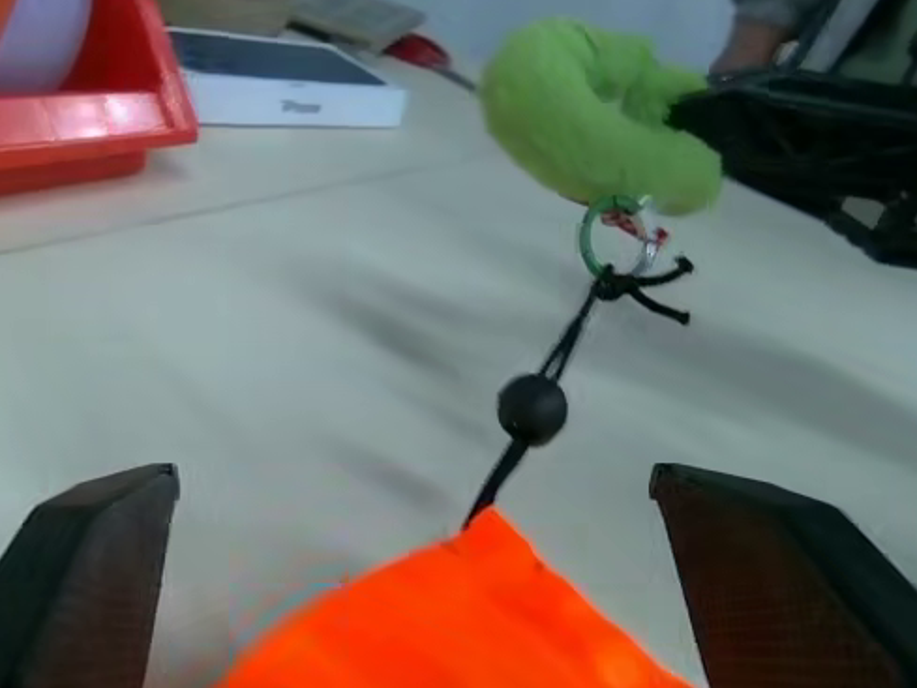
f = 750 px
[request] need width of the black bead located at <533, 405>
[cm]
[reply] Around 1.6 cm
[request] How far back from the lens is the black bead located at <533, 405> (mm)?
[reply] Around 173 mm
